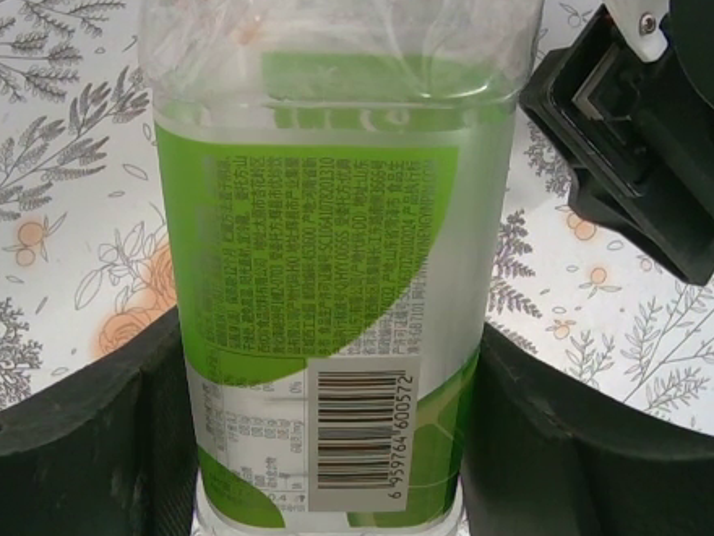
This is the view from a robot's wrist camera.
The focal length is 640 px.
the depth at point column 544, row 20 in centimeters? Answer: 31.8 centimeters.
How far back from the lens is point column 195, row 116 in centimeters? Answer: 8.0 centimeters.
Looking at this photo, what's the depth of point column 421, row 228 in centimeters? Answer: 8.8 centimeters.
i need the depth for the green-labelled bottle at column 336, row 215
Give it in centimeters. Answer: 8.5 centimeters.
